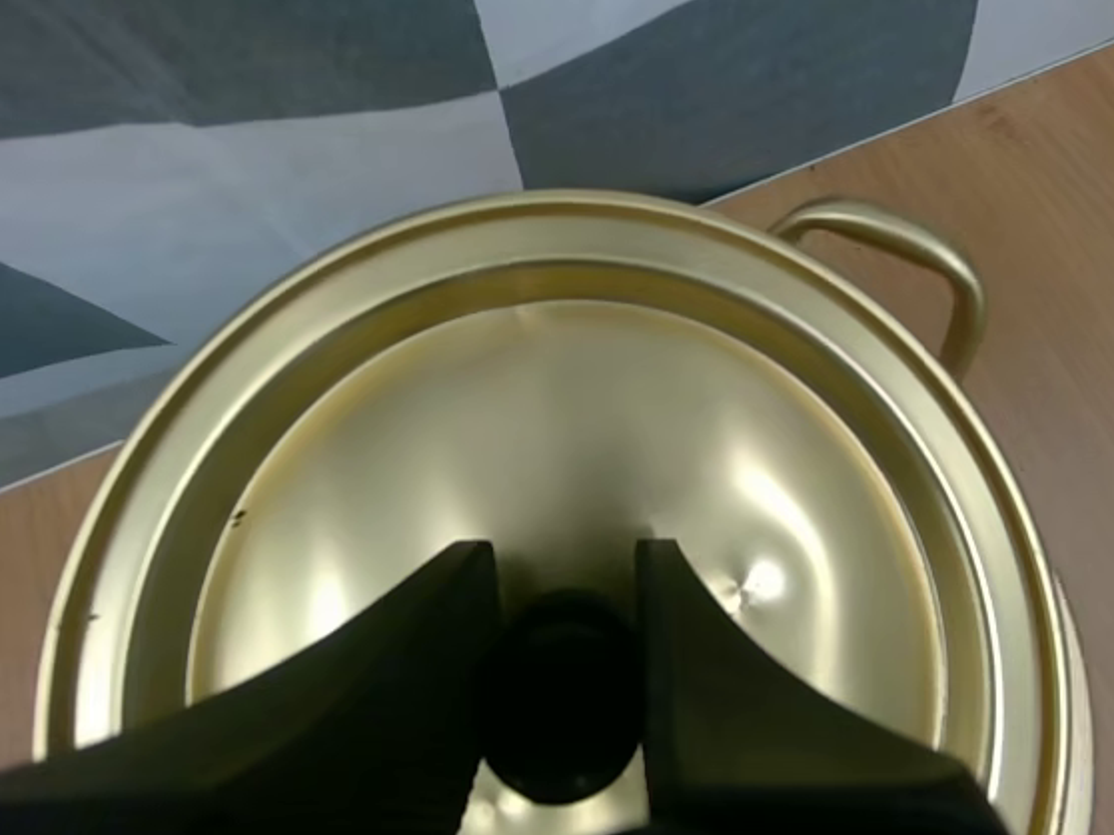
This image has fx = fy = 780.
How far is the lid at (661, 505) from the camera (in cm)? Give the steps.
Actual span ≈ 15.8 cm
Opposite edges: (123, 451), (1035, 543)
Apparent span = √((1035 − 123)² + (543 − 451)²) = 917 px
Distance = focal length × actual span / apparent span = 780 × 15.8 / 917 = 13.4 cm
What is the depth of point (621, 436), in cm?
14.7
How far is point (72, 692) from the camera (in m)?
0.125
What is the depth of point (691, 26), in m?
0.205
